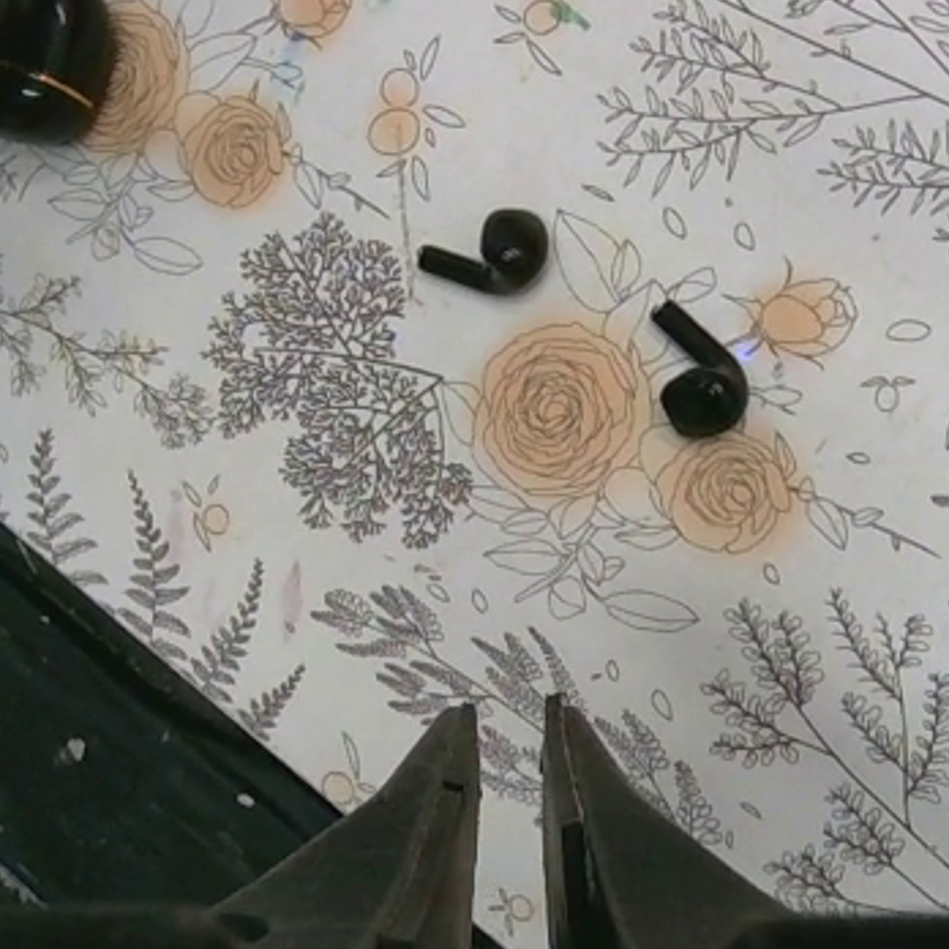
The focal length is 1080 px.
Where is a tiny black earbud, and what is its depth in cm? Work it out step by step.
Location: (702, 399)
Edges: (697, 322), (709, 433)
Apparent span = √((709 - 697)² + (433 - 322)²) = 112 px
True span ≈ 2.5 cm
Distance = focal length · true span / apparent span = 1080 · 2.5 / 112 = 24.1 cm
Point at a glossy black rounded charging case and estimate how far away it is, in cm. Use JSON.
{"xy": [6, 39], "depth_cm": 25.4}
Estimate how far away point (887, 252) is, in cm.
21.9
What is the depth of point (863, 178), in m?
0.220
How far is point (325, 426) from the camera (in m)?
0.257
